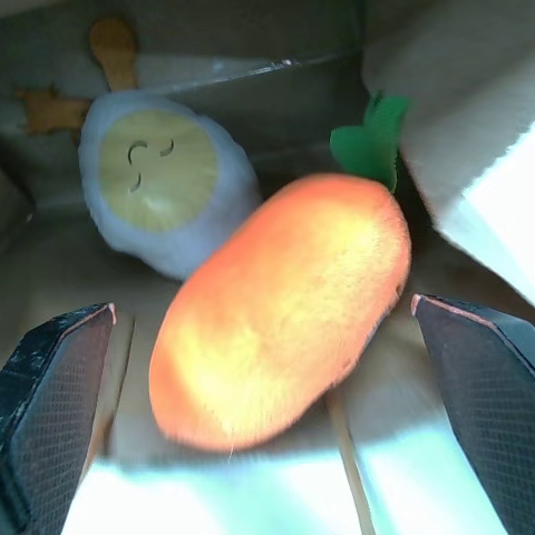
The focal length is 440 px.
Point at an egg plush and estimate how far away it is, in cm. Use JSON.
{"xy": [168, 181], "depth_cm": 15.8}
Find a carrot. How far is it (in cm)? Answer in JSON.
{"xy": [275, 318], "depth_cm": 10.5}
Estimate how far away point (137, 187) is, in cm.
15.9
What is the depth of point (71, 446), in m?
0.08
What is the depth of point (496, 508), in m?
0.07
